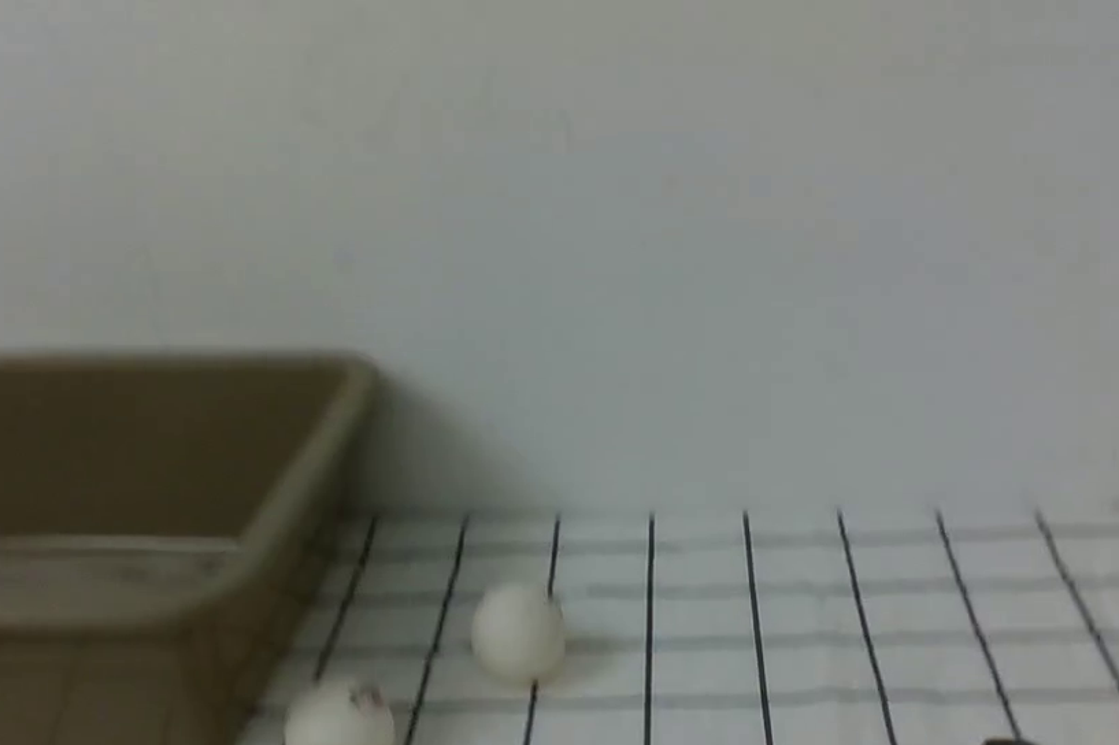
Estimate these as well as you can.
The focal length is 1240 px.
**Question:** How wide does the hand have to open to take the table tennis ball at (519, 621), in inches?
**Answer:** 1.5

**Question:** What's the camera's distance to the table tennis ball at (519, 621), in inches?
**Answer:** 20.1

